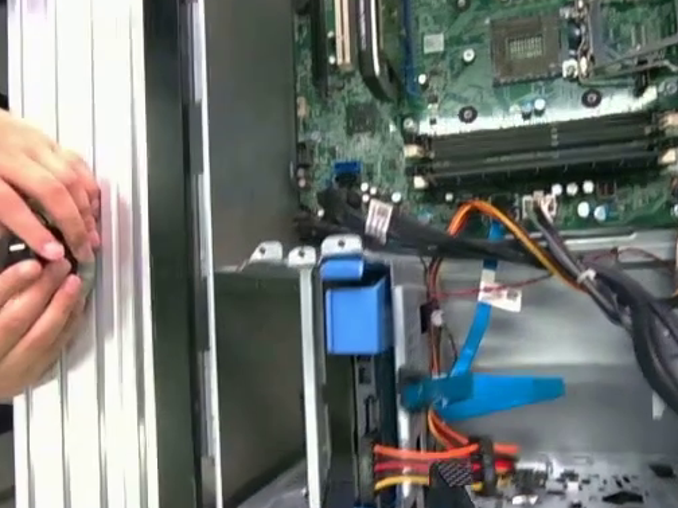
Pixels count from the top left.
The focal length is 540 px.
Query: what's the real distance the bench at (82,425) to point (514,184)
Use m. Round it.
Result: 0.40
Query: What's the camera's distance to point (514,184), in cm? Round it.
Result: 33
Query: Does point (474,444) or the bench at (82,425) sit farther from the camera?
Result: bench at (82,425)
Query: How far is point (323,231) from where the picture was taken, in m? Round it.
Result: 0.32
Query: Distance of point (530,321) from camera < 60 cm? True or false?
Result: true
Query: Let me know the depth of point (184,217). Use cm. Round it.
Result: 23
